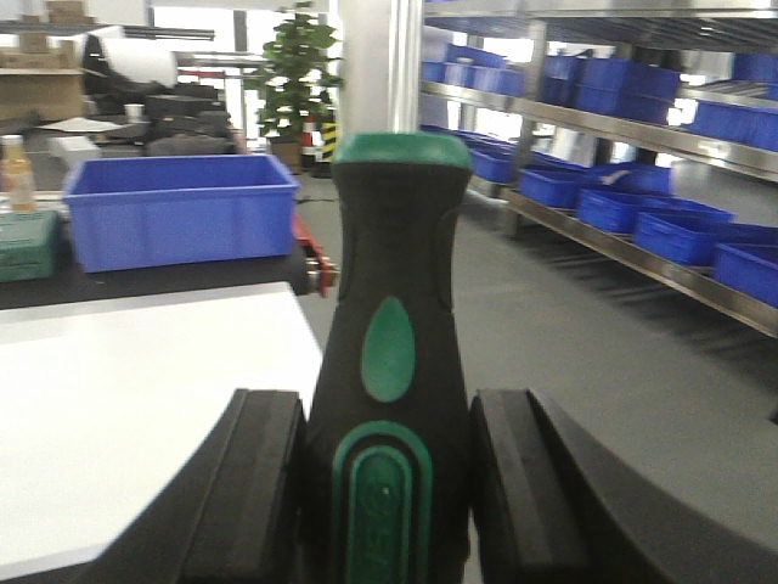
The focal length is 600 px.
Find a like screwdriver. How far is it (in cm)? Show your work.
Pixel: (395, 269)
Endpoints: (324, 358), (460, 358)
Size in the image = 460 - 324 = 136 px
True size ≈ 2.3 cm
Distance = focal length × true size / size in the image = 600 × 2.3 / 136 = 10.1 cm
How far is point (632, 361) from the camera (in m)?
2.520
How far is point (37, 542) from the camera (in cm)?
68.4
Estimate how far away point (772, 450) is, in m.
2.003
